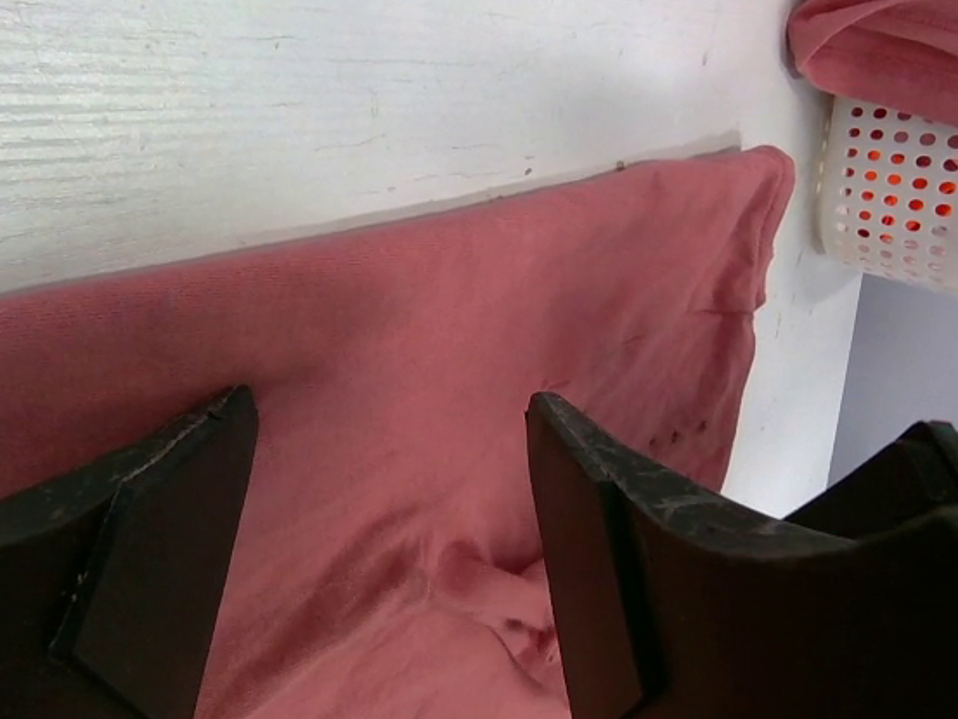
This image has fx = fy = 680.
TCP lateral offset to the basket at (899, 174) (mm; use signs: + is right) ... +267
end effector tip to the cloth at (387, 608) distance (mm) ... 77
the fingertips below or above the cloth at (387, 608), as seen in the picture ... above
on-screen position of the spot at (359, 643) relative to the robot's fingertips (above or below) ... below
